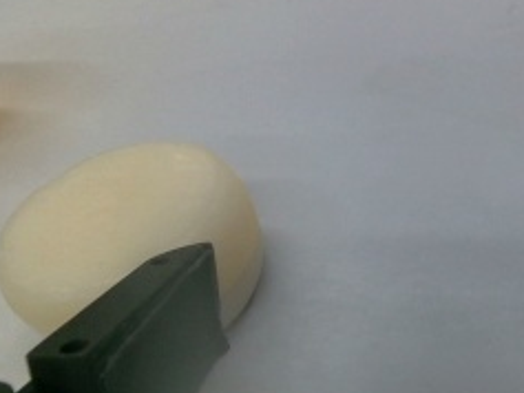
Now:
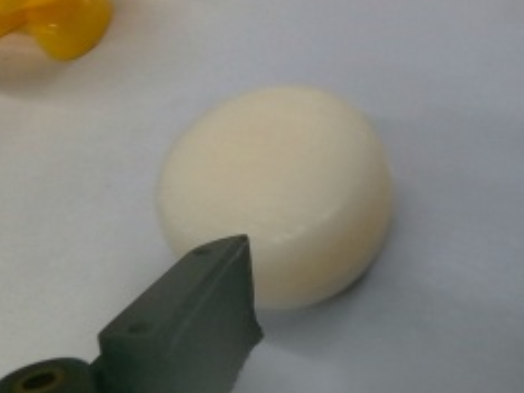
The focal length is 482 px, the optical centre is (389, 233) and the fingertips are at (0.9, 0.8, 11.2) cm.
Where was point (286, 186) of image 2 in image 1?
[147, 229]
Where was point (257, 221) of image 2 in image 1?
[116, 267]
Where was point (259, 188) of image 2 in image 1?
[118, 235]
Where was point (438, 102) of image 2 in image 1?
[309, 161]
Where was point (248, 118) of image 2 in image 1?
[108, 175]
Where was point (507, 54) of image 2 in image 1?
[371, 116]
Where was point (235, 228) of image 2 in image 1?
[93, 277]
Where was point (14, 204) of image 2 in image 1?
out of view
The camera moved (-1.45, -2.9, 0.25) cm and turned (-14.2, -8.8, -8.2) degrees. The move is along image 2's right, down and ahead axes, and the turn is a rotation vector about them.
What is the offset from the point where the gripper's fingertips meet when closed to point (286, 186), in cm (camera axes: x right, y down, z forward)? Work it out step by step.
Match in image 1: (147, 229)
Lens distortion: small
With the camera's turn undone = (147, 229) rotated by (14.2, 8.8, 8.2) degrees = (237, 82)
Disparity in y = 82 − 186 = -104 px
Pixels from centre = 82 − 233 = -151 px
Depth = (focal length × move down − pixels from centre × move ahead) / disparity = (482 × (-2.9) − (-151) × 0.25) / (-104) = (-1397.8 − (-37.75)) / (-104) = -1360.05 / (-104) = 13.1 cm
Right of the camera = (x − centre x) × depth / focal length = (286 − 389) × 13.1 / 482 = -2.8 cm
Down from the camera = (y − centre y) × depth / focal length = (186 − 233) × 13.1 / 482 = -1.3 cm
From the fingertips = (right, down, depth) − fingertips = (-2.8, -1.3, 13.1) − (0.9, 0.8, 11.2) = (-3.7, -2.1, 1.9) cm
Is that point where the fingertips would close? no
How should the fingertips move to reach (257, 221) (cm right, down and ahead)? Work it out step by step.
Match in image 1: (116, 267)
Lens distortion: small
With the camera's turn undone = (116, 267) rotated by (14.2, 8.8, 8.2) degrees = (208, 116)
Disparity in y = 116 − 221 = -105 px
Pixels from centre = 116 − 233 = -117 px
Depth = (focal length × move down − pixels from centre × move ahead) / disparity = (482 × (-2.9) − (-117) × 0.25) / (-105) = (-1397.8 − (-29.25)) / (-105) = -1368.55 / (-105) = 13.0 cm
Right of the camera = (x − centre x) × depth / focal length = (257 − 389) × 13.0 / 482 = -3.6 cm
Down from the camera = (y − centre y) × depth / focal length = (221 − 233) × 13.0 / 482 = -0.3 cm
From the fingertips = (right, down, depth) − fingertips = (-3.6, -0.3, 13.0) − (0.9, 0.8, 11.2) = (-4.5, -1.1, 1.8) cm
Is that point where the fingertips would close? no
